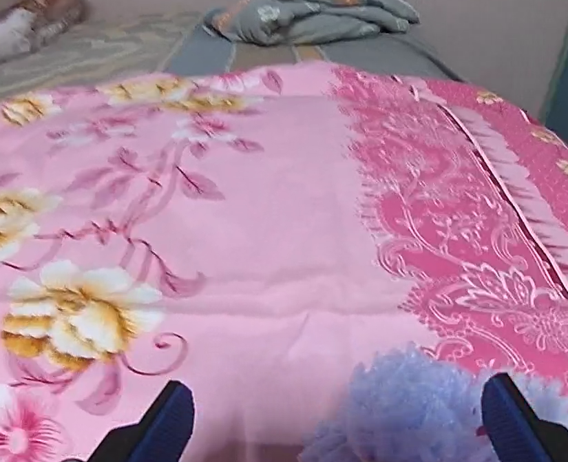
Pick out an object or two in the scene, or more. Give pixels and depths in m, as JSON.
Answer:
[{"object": "pink flowered bedspread", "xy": [198, 244], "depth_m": 0.262}, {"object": "grey folded cloth", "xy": [308, 12], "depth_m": 0.885}, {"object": "fluffy lilac sock", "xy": [405, 451], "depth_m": 0.122}]

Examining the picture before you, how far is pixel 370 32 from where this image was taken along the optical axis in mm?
993

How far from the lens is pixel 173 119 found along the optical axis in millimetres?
411

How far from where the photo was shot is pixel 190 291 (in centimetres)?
23.0

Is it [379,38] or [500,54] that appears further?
[500,54]

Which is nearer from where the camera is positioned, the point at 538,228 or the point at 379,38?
the point at 538,228

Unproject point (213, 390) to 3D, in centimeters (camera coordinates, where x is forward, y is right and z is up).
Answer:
(18.1, -3.4, -7.1)

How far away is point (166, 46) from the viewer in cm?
90.4

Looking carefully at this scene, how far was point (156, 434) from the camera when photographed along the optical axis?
3.44 inches

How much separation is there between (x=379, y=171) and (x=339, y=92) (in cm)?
21.5

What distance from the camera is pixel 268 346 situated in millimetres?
202

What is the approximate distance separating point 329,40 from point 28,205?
81.9 cm

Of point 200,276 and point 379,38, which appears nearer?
point 200,276

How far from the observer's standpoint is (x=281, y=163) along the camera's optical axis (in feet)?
1.13

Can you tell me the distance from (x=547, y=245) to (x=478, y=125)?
0.697 ft

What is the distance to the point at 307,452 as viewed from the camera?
0.15 m

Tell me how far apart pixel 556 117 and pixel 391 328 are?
5.321 ft

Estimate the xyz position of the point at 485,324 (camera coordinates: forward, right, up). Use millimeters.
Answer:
(215, 113, -52)
